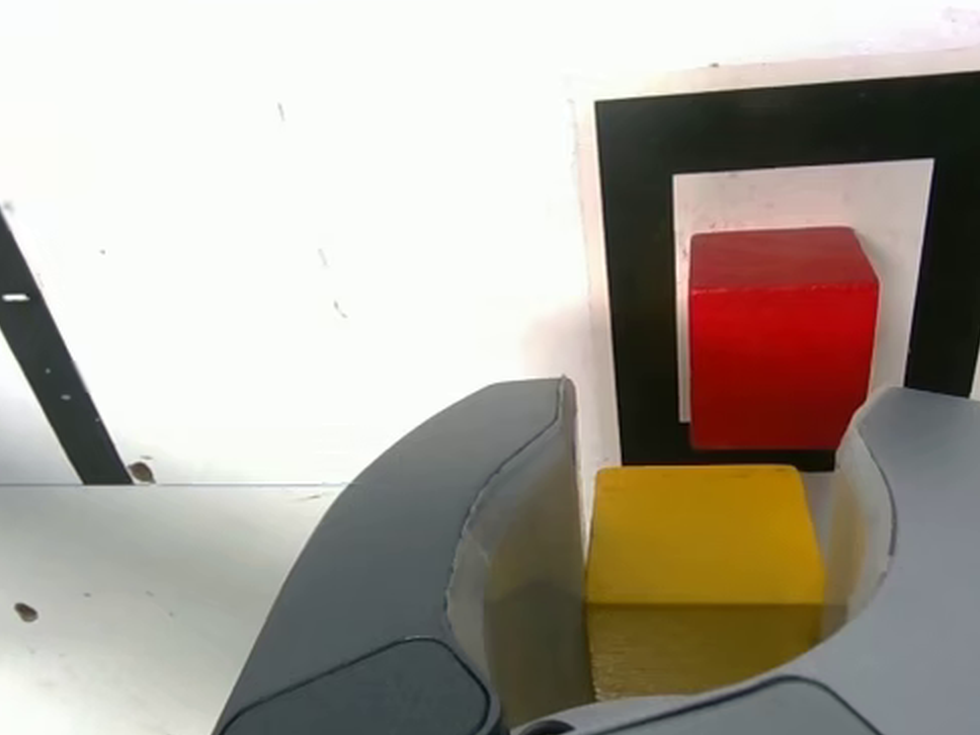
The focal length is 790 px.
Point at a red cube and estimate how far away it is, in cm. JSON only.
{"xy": [780, 300], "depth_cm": 16.8}
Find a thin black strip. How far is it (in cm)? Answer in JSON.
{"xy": [92, 462], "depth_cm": 26.9}
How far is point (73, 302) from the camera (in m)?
0.236
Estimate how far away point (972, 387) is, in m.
0.215
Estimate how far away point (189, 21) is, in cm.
18.9
